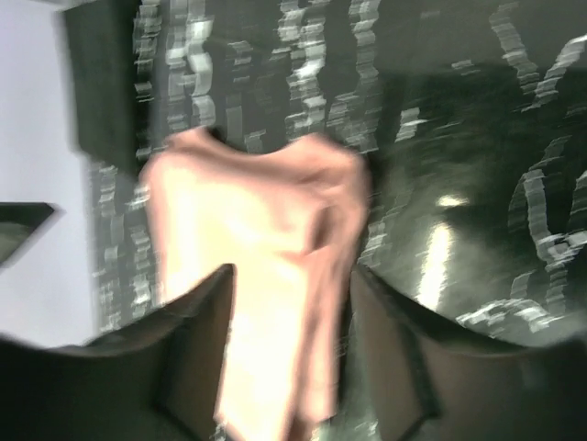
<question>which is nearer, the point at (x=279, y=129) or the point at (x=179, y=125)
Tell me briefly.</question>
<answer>The nearer one is the point at (x=279, y=129).</answer>
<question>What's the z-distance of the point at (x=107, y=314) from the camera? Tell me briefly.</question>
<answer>68.0 cm, roughly.</answer>
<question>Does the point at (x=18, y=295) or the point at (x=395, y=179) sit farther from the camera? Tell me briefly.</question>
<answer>The point at (x=18, y=295) sits farther back.</answer>
